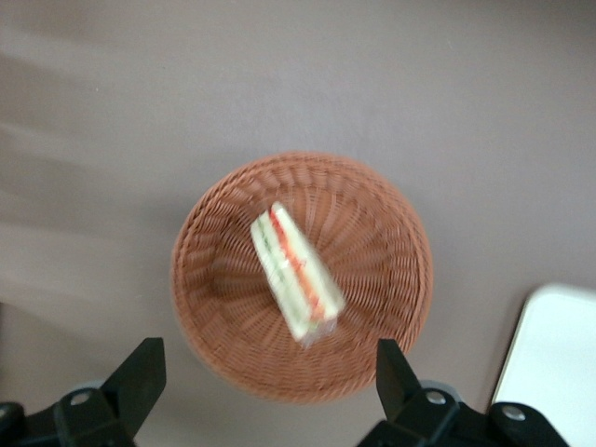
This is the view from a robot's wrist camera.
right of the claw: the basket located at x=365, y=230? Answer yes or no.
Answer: Yes
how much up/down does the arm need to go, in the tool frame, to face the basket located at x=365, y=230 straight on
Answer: Shift 4 millimetres up to line up.
